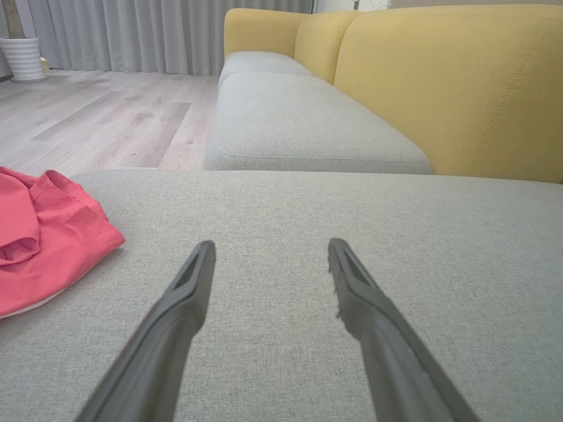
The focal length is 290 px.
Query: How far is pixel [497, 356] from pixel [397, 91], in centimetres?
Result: approx 91.9cm
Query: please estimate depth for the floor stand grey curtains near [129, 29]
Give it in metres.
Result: The depth is 3.119m.
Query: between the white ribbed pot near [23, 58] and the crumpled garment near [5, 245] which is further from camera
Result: The white ribbed pot is deeper.
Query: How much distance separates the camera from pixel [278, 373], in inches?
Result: Approximately 7.9in.
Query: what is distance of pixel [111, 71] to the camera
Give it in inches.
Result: The camera is 127.1in from pixel [111, 71].
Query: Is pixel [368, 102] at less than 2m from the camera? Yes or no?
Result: Yes.
